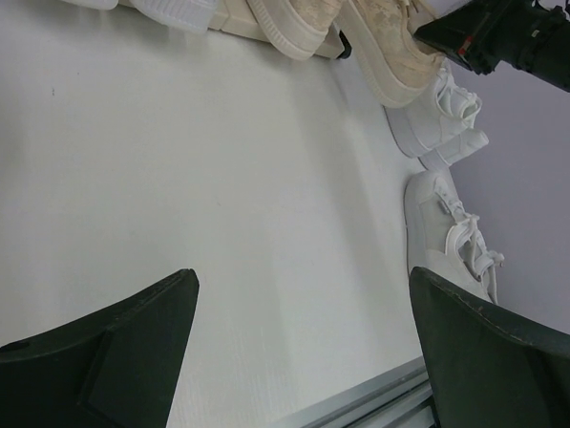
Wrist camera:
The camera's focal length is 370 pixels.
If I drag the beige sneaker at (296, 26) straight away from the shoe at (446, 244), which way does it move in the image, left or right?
left
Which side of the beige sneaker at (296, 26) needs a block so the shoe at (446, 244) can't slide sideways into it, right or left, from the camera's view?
right
